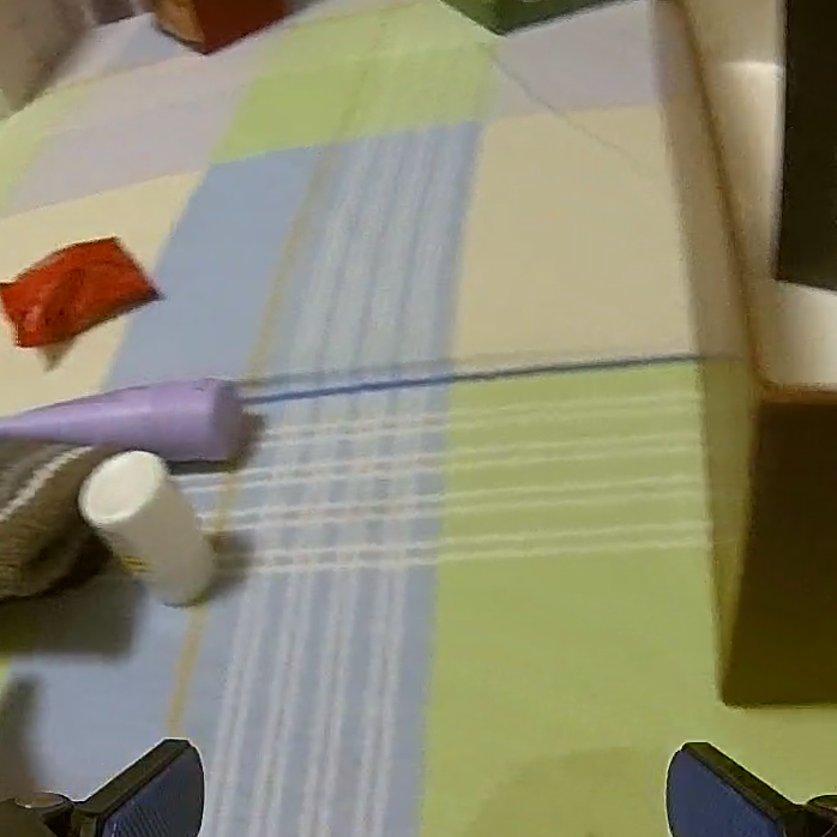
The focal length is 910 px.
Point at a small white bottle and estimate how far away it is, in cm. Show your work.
Position in the image: (134, 504)
Edges: (115, 553), (191, 505)
Size in the image = √((191 − 115)² + (553 − 505)²) = 90 px
True size ≈ 2.6 cm
Distance = focal length × true size / size in the image = 910 × 2.6 / 90 = 26.3 cm
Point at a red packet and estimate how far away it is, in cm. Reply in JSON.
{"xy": [88, 282], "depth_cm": 35.7}
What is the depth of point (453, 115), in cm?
40.5
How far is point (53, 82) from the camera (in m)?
0.562
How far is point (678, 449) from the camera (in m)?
0.271
